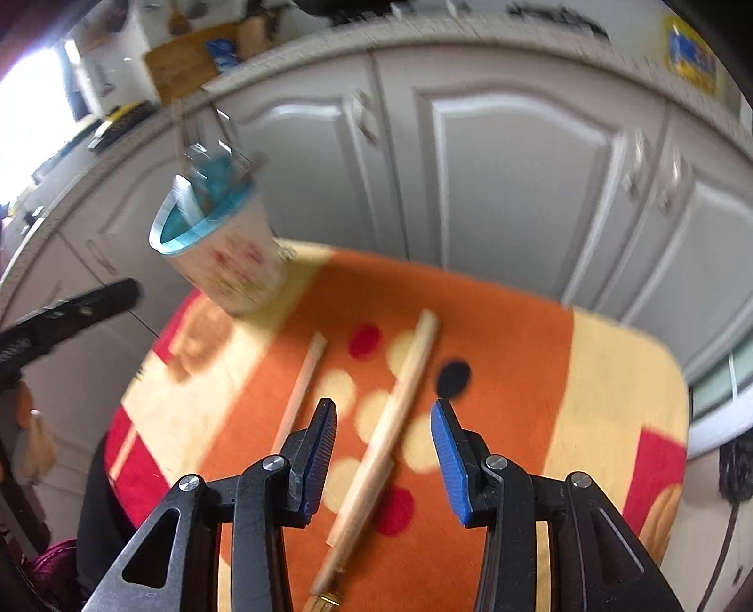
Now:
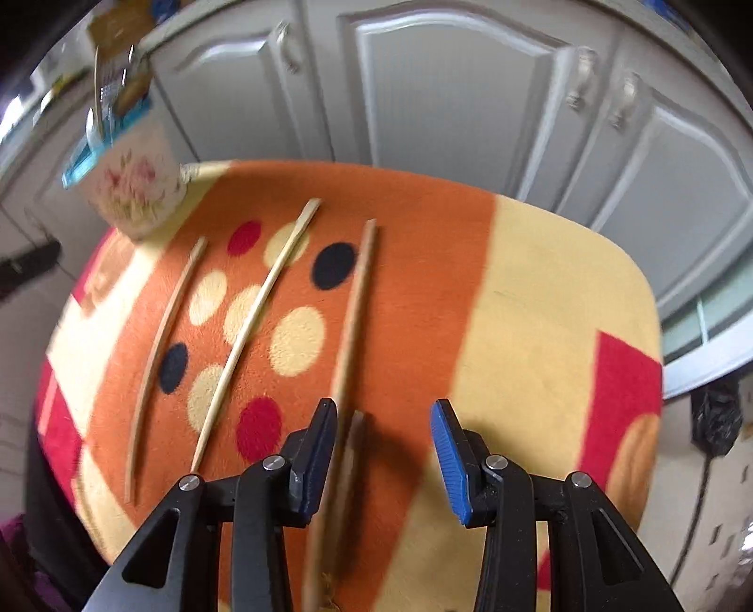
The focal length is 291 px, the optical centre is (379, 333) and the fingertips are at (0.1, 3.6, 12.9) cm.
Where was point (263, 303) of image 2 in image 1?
[395, 411]
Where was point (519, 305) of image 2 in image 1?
[588, 411]
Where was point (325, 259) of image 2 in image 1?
[445, 373]
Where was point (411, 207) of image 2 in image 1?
[510, 325]
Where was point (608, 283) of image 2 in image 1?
[652, 382]
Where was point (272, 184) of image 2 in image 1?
[380, 285]
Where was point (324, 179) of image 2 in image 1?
[432, 288]
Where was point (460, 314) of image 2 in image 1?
[547, 421]
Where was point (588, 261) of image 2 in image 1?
[638, 366]
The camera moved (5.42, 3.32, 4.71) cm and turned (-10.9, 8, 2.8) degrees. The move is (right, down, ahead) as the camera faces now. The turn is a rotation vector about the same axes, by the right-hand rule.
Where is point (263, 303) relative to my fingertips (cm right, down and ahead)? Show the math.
Same point in image 1: (395, 411)
Lens distortion: too large to triangulate
Depth ≈ 16.8 cm
Right of the camera ≈ -7.1 cm
Down from the camera ≈ -1.8 cm
From the fingertips = (right, down, depth) − fingertips = (-7.1, -1.8, 16.8) − (0.1, 3.6, 12.9) = (-7.2, -5.4, 3.9) cm
Between the fingers? no
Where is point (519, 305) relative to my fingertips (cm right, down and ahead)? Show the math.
Same point in image 1: (588, 411)
Lens distortion: too large to triangulate
Depth ≈ 15.7 cm
Right of the camera ≈ 8.3 cm
Down from the camera ≈ -1.7 cm
From the fingertips = (right, down, depth) − fingertips = (8.3, -1.7, 15.7) − (0.1, 3.6, 12.9) = (8.2, -5.3, 2.8) cm
Between the fingers? no
